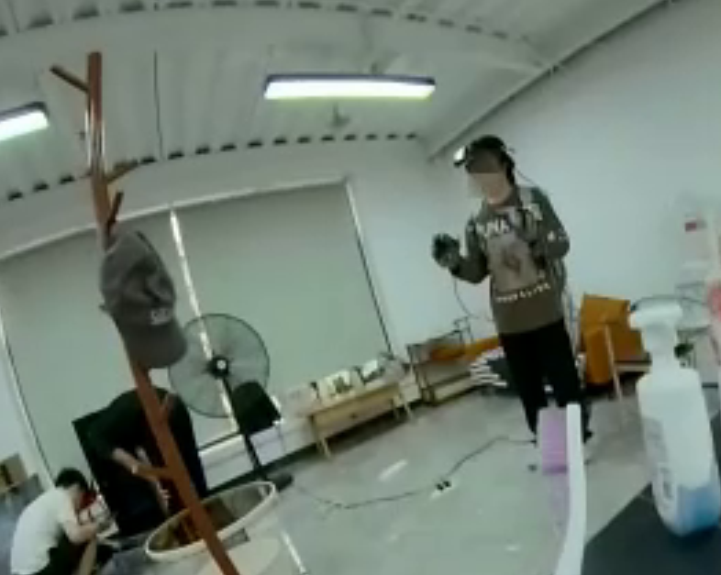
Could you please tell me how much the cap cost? Sorry, I can't tell its price.
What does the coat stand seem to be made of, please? It seems to be made of wood.
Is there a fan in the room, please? Yes, there is.
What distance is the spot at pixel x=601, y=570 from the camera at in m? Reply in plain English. Roughly 0.21 metres from the viewpoint.
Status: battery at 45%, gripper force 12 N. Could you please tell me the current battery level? The battery level is 45%.
